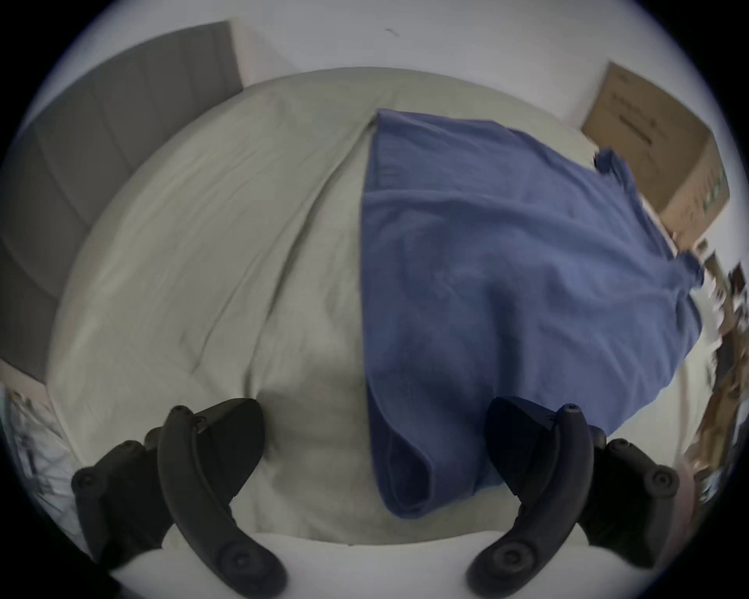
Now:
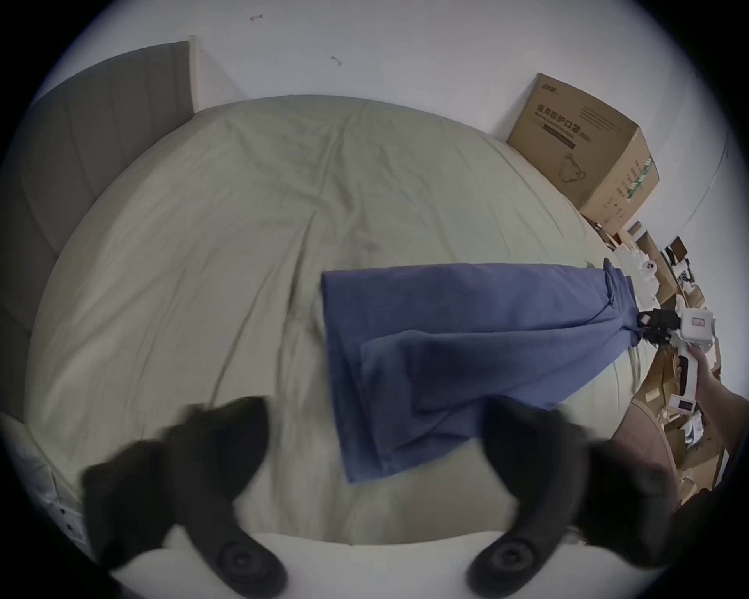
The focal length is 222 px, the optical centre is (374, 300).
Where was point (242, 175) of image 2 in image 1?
[269, 136]
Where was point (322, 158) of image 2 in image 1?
[368, 116]
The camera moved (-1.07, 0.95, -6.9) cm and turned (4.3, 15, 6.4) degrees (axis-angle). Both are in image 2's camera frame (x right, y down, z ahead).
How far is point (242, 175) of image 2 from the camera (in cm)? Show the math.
Same point in image 1: (269, 136)
Lens distortion: too large to triangulate
Depth ≈ 23.5 cm
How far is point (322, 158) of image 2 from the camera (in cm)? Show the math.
Same point in image 1: (368, 116)
Lens distortion: too large to triangulate
Depth ≈ 28.5 cm
